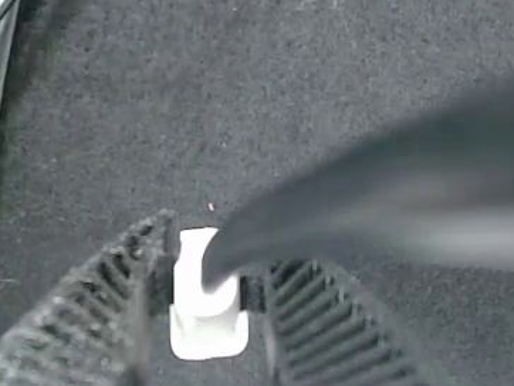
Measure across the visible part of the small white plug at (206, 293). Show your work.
Physical size ≈ 1.2 cm
Edges: (173, 293), (239, 293)
Size in the image = 239 - 173 = 66 px
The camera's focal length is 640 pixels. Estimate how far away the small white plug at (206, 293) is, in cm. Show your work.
Distance = focal length * physical size / size in the image = 640 * 1.2 / 66 = 11.6 cm
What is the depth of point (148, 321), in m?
0.104
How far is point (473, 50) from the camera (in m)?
0.165
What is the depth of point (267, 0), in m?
0.169
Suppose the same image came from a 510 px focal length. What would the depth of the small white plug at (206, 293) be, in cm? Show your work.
Distance = focal length * physical size / size in the image = 510 * 1.2 / 66 = 9.3 cm
